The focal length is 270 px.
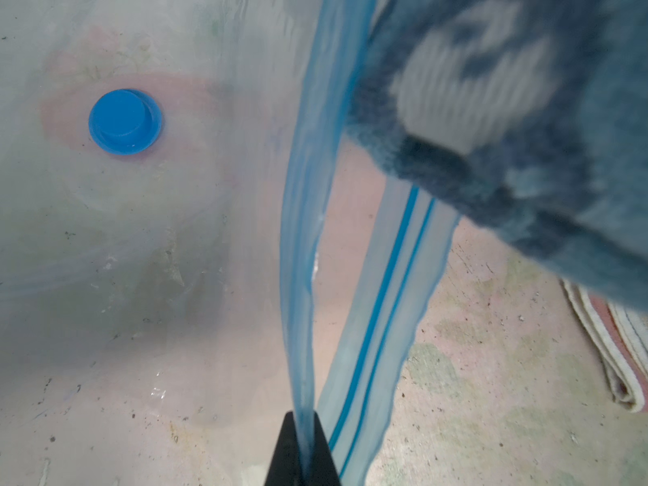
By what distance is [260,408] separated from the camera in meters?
0.181

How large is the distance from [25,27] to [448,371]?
420 millimetres

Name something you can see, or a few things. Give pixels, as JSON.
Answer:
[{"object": "big clear plastic vacuum bag", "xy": [109, 261]}]

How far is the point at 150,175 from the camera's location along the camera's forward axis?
20.0 cm

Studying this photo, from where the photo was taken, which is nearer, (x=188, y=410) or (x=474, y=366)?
(x=188, y=410)

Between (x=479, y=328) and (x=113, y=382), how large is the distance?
272mm

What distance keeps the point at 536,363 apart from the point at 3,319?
1.287 ft

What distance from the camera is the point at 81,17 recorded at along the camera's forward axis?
21.8cm

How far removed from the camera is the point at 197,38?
0.232 metres

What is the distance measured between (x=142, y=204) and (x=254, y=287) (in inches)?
4.04

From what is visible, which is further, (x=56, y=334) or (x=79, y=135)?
(x=79, y=135)

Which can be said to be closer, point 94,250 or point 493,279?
point 94,250

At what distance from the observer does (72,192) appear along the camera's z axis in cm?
18.8

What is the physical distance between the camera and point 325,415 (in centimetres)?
17.9

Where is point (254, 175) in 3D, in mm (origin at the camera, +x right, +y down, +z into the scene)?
(-56, -50, 216)

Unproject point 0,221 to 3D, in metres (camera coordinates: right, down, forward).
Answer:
(-0.231, -0.015, 0.175)

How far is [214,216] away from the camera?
0.203 meters

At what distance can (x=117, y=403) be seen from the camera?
16.6 cm
